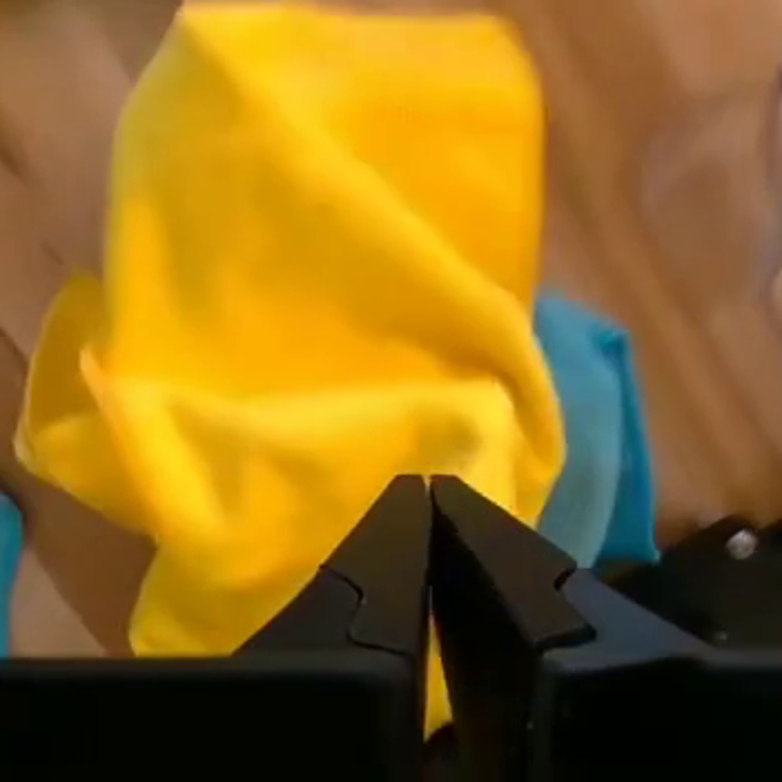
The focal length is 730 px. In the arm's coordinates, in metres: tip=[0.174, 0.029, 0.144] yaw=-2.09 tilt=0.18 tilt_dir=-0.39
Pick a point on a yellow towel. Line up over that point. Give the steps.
Yellow towel: pixel (308, 357)
Going straight down, the gripper lands at: (411, 398)
Offset right in the picture ≈ -0.027 m
Offset up in the picture ≈ 0.010 m
Picture right, in the arm's axes = (cos(yaw), sin(yaw)) = (cos(-2.09), sin(-2.09)) = (-0.496, -0.868)
Picture up, in the arm's axes = (-sin(yaw), cos(yaw)) = (0.868, -0.496)
Move = offset right * picture right + offset up * picture up = -0.027 * (-0.496, -0.868) + 0.010 * (0.868, -0.496) = (0.022, 0.018) m
New position = tip + move = (0.174, 0.029) + (0.022, 0.018) = (0.196, 0.047) m
Length of the move = sqrt(0.022^2 + 0.018^2) = 0.028 m
Lined up before moving (within 0.02 m)? 0.028 >= 0.02, so no
